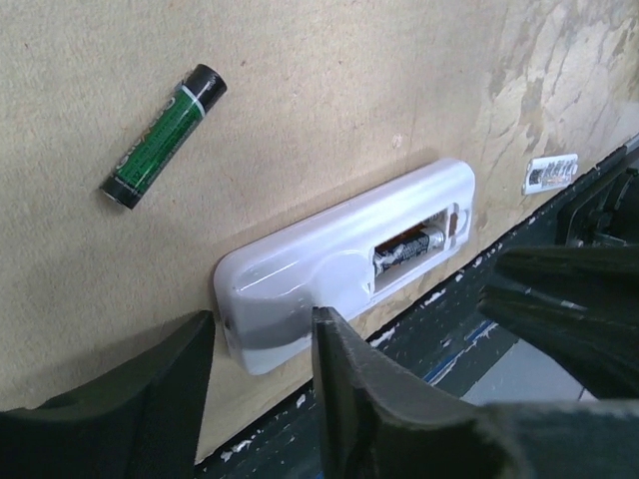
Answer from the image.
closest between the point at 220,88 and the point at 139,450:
the point at 139,450
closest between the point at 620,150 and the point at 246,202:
the point at 246,202
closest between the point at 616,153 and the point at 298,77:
the point at 298,77
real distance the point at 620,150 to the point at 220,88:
418 mm
